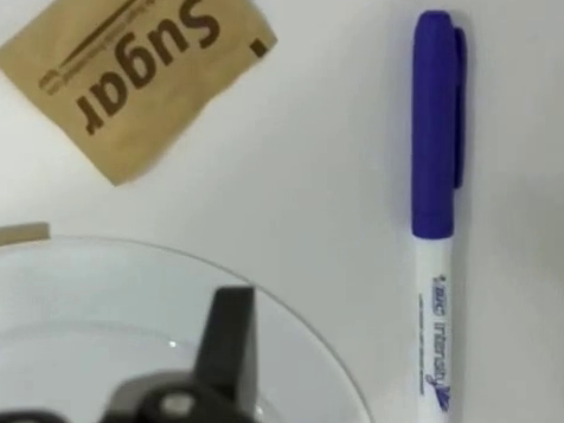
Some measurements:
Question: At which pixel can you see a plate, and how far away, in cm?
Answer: (69,326), 26.0cm

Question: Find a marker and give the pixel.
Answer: (434,207)

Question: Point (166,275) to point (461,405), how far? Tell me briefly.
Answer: Point (166,275) and point (461,405) are 10.4cm apart.

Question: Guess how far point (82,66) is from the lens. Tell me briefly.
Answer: The depth of point (82,66) is 24.0cm.

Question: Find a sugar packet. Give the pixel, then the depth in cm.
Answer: (136,45), 23.9cm

